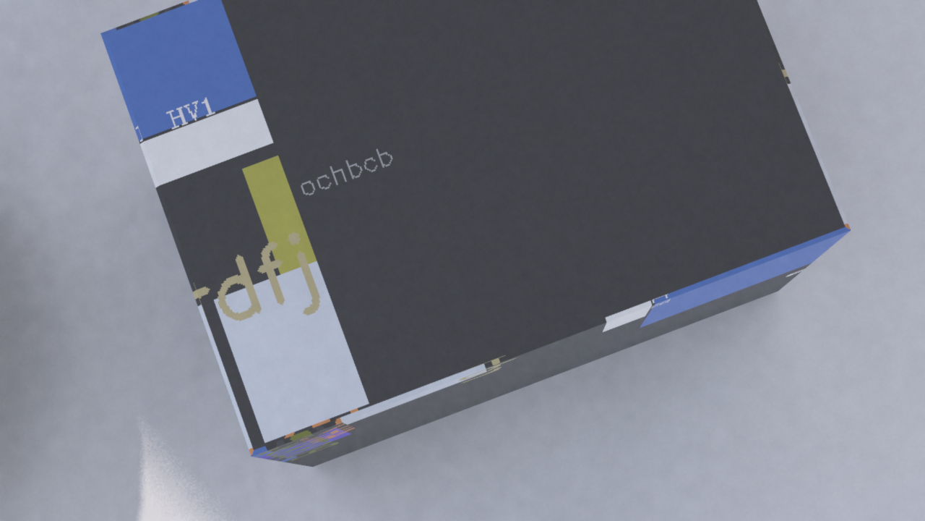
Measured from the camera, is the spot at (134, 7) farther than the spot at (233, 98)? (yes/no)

Yes.

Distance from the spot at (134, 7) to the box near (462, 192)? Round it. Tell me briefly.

About 13 cm, straight-line.

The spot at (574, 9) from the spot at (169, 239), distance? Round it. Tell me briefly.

Roughly 13 cm.

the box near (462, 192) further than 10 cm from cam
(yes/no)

Yes.

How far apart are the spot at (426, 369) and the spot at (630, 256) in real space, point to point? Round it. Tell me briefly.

4 cm or so.

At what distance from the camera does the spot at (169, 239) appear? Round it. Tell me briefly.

Looks like 41 cm.

